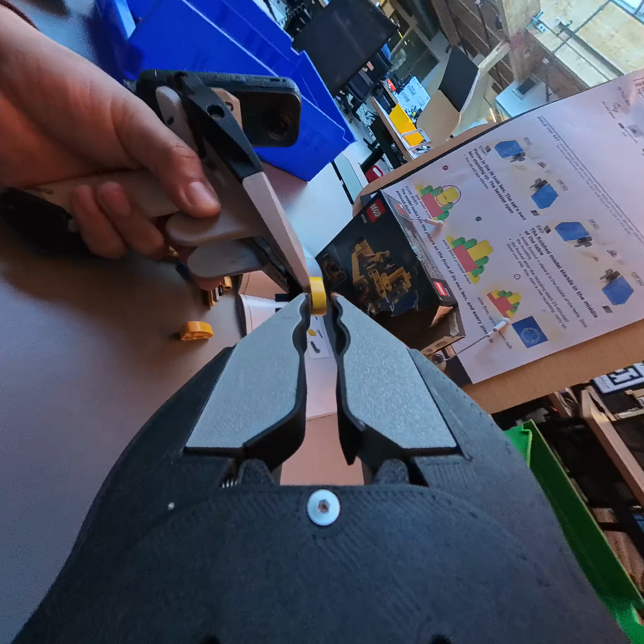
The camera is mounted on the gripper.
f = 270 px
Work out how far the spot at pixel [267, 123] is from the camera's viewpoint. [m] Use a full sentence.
The spot at pixel [267, 123] appears at a camera distance of 0.216 m.

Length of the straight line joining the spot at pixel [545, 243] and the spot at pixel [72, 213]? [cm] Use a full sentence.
The vector from the spot at pixel [545, 243] to the spot at pixel [72, 213] has a length of 43.5 cm.

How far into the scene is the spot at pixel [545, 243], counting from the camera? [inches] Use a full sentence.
The range from the camera to the spot at pixel [545, 243] is 12.5 in.

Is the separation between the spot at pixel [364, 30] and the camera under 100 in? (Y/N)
Y

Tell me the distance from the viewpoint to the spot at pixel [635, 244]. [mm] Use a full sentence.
Relative to the camera, the spot at pixel [635, 244] sits at a depth of 299 mm.

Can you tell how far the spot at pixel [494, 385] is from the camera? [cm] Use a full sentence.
Looking through the camera, the spot at pixel [494, 385] is about 30.7 cm away.

